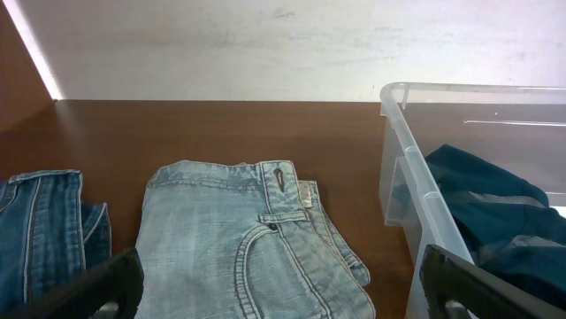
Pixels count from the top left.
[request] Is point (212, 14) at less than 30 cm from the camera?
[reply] No
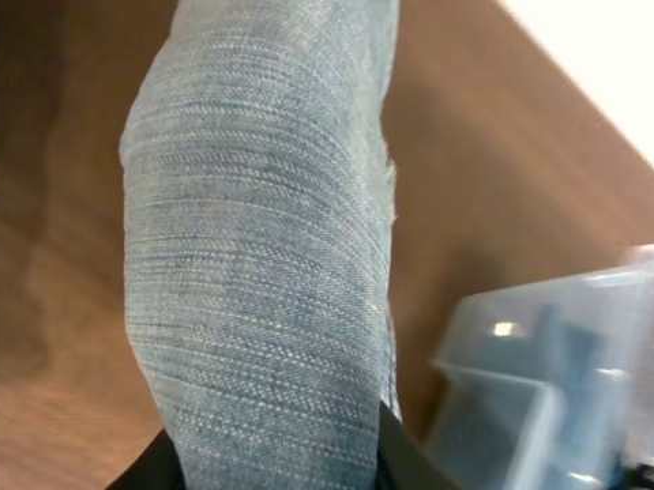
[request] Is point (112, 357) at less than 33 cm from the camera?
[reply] Yes
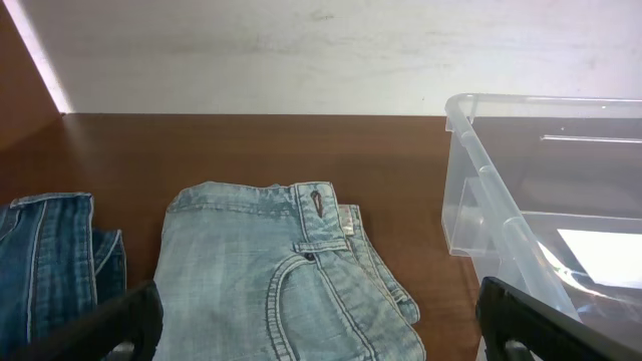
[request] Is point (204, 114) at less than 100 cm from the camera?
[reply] Yes
